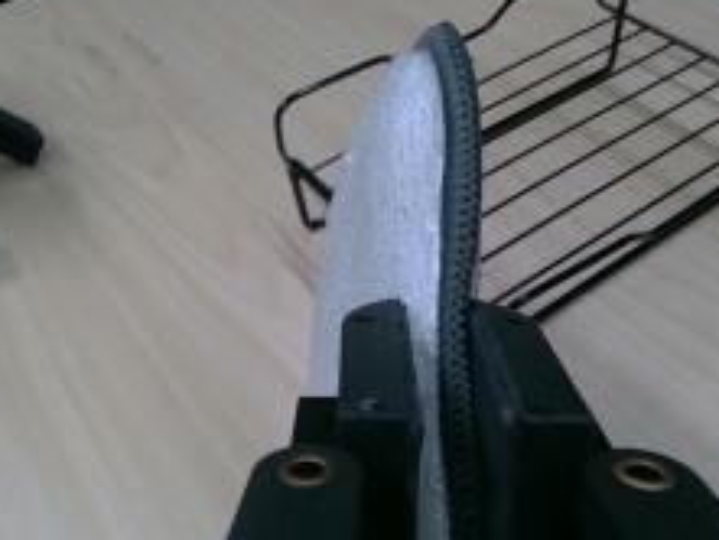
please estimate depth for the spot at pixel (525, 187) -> 334 millimetres
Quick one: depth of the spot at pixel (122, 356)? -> 294 millimetres
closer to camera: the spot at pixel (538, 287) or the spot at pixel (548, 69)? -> the spot at pixel (538, 287)
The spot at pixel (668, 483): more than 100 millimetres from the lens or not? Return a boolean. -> false
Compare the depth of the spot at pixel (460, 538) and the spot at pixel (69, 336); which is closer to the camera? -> the spot at pixel (460, 538)
